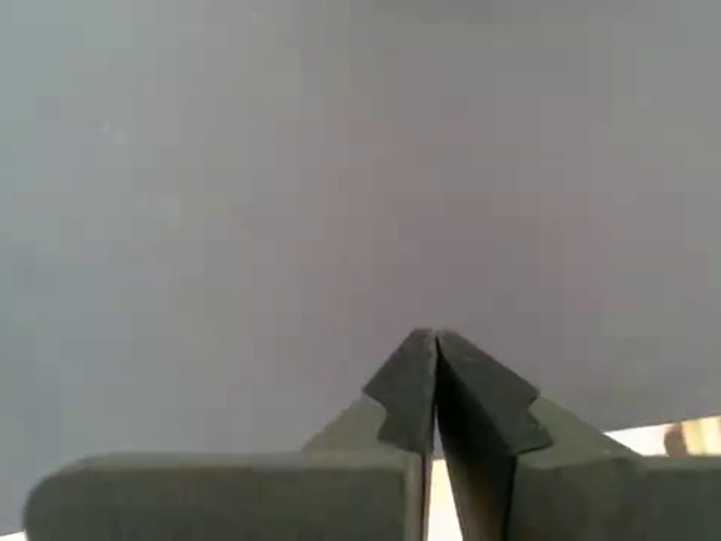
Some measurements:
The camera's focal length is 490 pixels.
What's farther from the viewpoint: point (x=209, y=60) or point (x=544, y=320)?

point (x=209, y=60)

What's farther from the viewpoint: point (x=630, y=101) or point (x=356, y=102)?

point (x=356, y=102)

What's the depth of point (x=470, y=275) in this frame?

13.9 cm

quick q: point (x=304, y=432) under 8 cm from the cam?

nope

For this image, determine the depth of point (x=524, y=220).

13.6 cm

